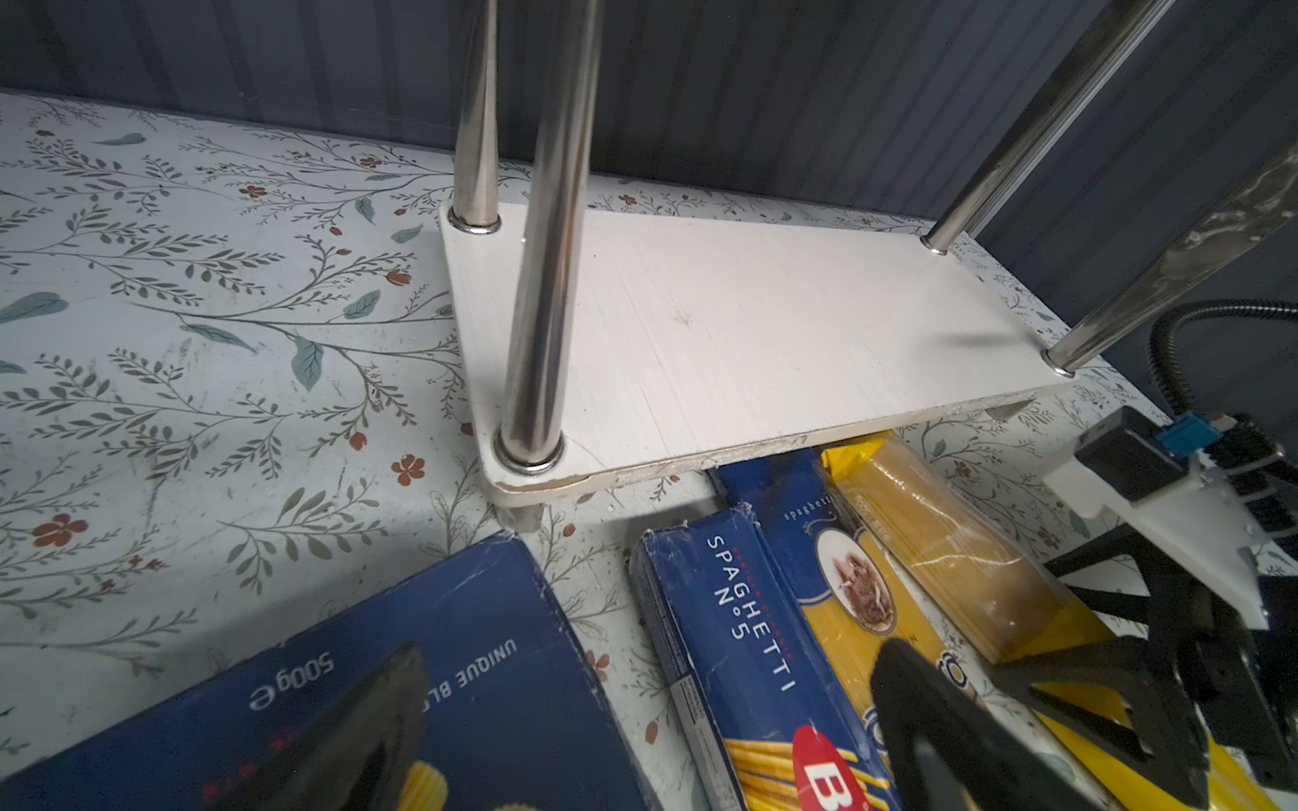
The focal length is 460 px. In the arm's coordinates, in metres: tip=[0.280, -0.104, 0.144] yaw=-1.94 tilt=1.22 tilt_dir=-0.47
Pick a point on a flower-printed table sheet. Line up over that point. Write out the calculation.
Flower-printed table sheet: pixel (241, 463)
Spot straight below the gripper: (595, 726)
Offset right in the image: about -0.170 m
Offset up in the image: about 0.107 m
Image right, in the arm's axes = (cos(yaw), sin(yaw)) = (cos(-1.94), sin(-1.94)) = (-0.361, -0.933)
Image up, in the arm's axes = (-sin(yaw), cos(yaw)) = (0.933, -0.361)
Move = offset right * image right + offset up * image up = -0.170 * (-0.361, -0.933) + 0.107 * (0.933, -0.361) = (0.161, 0.120) m
New position = tip + move = (0.280, -0.104) + (0.161, 0.120) = (0.441, 0.016) m
Distance to move = sqrt(0.161^2 + 0.120^2) = 0.201 m
Lined up before the move (within 0.02 m)? 0.201 >= 0.02, so no
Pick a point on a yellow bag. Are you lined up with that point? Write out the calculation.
Yellow bag: pixel (1007, 603)
Spot straight below the gripper: (595, 726)
Offset right in the image: about 0.248 m
Offset up in the image: about 0.070 m
Image right, in the arm's axes = (cos(yaw), sin(yaw)) = (cos(-1.94), sin(-1.94)) = (-0.361, -0.933)
Image up, in the arm's axes = (-sin(yaw), cos(yaw)) = (0.933, -0.361)
Move = offset right * image right + offset up * image up = 0.248 * (-0.361, -0.933) + 0.070 * (0.933, -0.361) = (-0.024, -0.257) m
New position = tip + move = (0.280, -0.104) + (-0.024, -0.257) = (0.256, -0.361) m
Distance to move = sqrt((-0.024)^2 + (-0.257)^2) = 0.258 m
Lined up (within 0.02 m)? 0.258 >= 0.02, so no
